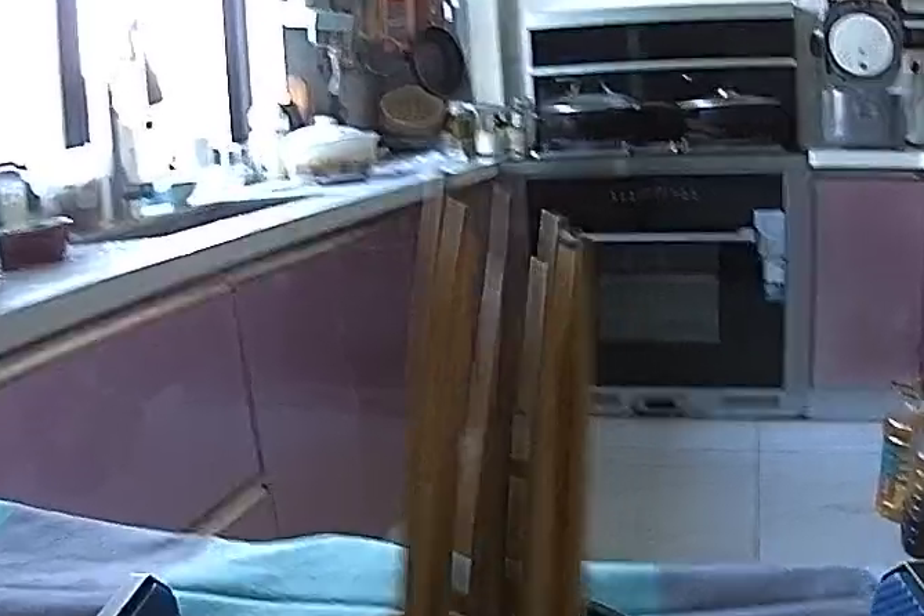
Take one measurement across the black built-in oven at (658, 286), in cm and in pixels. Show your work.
Actual span ~ 65.5 cm
Endpoints: (658, 173), (658, 387)
Span in pixels = 387 - 173 = 214 px
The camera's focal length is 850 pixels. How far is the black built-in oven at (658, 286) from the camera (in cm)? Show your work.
Distance = focal length * actual span / span in pixels = 850 * 65.5 / 214 = 260.2 cm
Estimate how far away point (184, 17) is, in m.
2.135
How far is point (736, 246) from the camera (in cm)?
242.1
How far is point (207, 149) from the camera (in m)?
2.022
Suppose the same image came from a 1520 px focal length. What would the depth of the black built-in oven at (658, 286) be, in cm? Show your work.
Distance = focal length * actual span / span in pixels = 1520 * 65.5 / 214 = 465.2 cm
